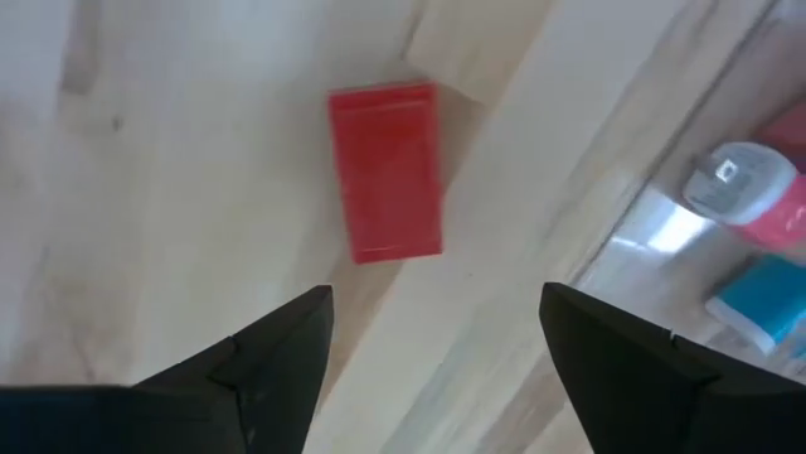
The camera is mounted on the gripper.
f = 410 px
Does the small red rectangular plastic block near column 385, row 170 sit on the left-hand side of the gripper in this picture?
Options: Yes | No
Yes
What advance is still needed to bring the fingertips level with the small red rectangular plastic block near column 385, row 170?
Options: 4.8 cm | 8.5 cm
4.8 cm
